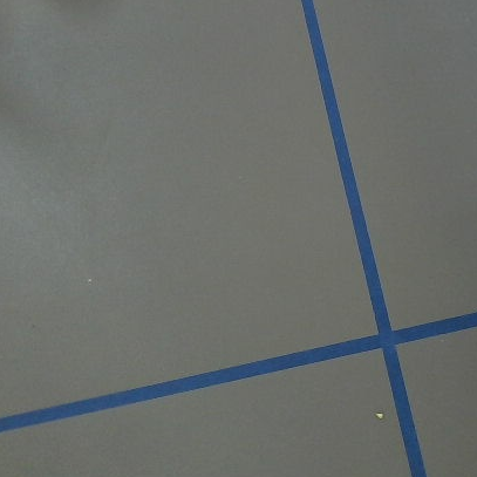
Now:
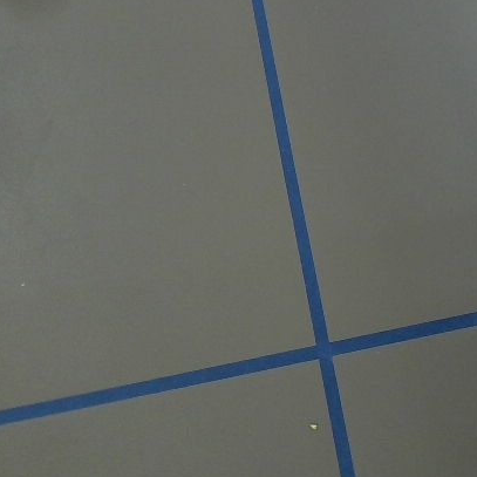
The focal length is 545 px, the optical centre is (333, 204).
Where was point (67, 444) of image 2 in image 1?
[139, 435]
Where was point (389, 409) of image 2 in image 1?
[456, 398]
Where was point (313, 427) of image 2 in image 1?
[379, 416]
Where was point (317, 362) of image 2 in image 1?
[380, 351]
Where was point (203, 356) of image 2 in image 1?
[266, 347]
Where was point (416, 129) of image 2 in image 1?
[472, 112]
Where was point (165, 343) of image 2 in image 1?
[229, 335]
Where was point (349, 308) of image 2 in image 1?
[411, 297]
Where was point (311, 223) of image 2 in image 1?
[368, 211]
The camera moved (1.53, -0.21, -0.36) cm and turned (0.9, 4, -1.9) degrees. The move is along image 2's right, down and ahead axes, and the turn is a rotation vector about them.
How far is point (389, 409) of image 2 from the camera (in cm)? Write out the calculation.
Same point in image 1: (456, 398)
Lens distortion: small
Corrected for the turn = (456, 398) rotated by (-0.9, -4, 1.9) degrees = (411, 408)
Disparity in x = 411 - 389 = 22 px
Pixels from centre = 411 - 333 = 78 px
Depth = (focal length * move right - pixels from centre * move ahead) / disparity = (545 * 1.53 - 78 * (-0.36)) / 22 = (833.85 - (-28.08)) / 22 = 861.93 / 22 = 39.2 cm
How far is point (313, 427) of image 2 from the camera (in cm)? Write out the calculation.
Same point in image 1: (379, 416)
Lens distortion: small
Corrected for the turn = (379, 416) rotated by (-0.9, -4, 1.9) degrees = (334, 426)
Disparity in x = 334 - 313 = 21 px
Pixels from centre = 334 - 333 = 1 px
Depth = (focal length * move right - pixels from centre * move ahead) / disparity = (545 * 1.53 - 1 * (-0.36)) / 21 = (833.85 - (-0.36)) / 21 = 834.21 / 21 = 39.7 cm
